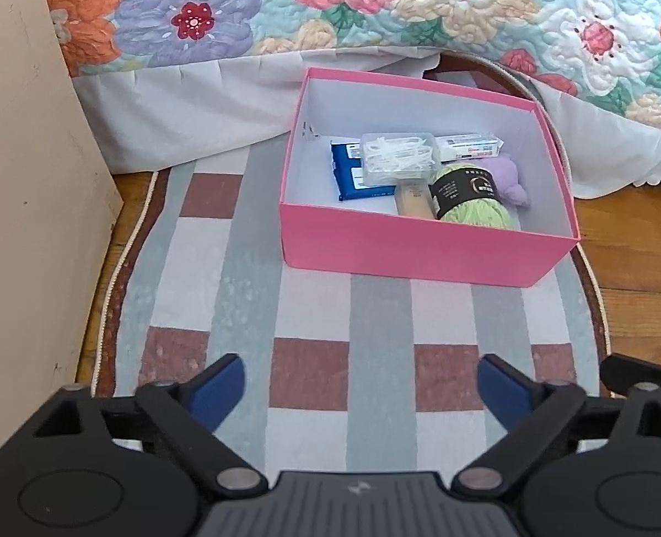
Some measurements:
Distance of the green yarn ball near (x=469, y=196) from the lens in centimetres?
39.9

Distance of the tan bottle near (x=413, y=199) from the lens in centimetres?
44.2

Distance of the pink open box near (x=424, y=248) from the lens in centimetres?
37.5

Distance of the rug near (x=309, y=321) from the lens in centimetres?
39.9

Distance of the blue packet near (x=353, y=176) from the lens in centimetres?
47.2

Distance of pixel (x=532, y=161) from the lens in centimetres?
44.2

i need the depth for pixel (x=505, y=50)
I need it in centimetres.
40.4

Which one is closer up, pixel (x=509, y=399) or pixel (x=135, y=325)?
pixel (x=509, y=399)

